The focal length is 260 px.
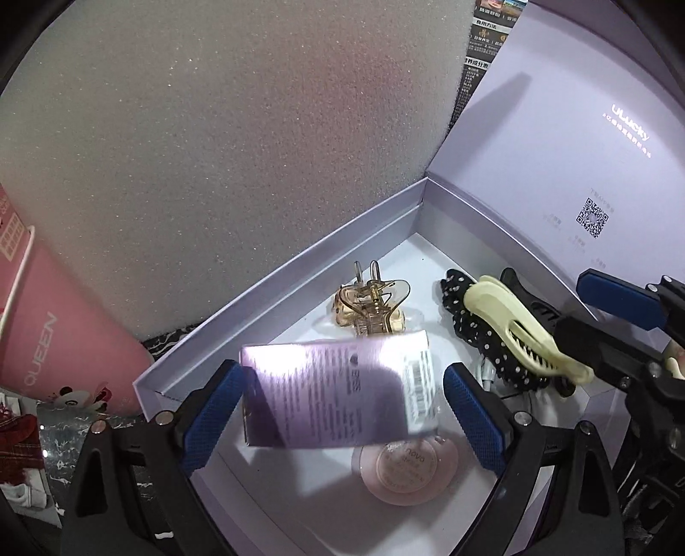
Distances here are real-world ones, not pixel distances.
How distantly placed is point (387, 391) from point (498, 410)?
44 mm

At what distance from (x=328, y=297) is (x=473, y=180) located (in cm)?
12.5

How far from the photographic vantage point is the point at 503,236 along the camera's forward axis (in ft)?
0.459

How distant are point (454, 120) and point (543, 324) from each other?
0.148m

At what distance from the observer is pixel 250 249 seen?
14.7 centimetres

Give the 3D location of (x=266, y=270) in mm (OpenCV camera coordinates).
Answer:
(-48, -12, 165)

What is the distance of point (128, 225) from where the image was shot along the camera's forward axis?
0.096 meters

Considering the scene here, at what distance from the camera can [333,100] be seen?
0.320ft

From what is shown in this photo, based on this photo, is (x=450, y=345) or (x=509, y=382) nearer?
(x=509, y=382)

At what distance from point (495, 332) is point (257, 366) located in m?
0.127

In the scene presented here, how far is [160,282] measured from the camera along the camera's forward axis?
0.132m

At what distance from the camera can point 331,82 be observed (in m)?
0.089

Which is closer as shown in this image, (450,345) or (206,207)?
(206,207)

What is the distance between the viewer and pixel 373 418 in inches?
3.69

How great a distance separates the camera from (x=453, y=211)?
0.531 feet

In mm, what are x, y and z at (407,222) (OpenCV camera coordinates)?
(48, -49, 184)

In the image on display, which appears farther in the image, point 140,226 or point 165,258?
point 165,258

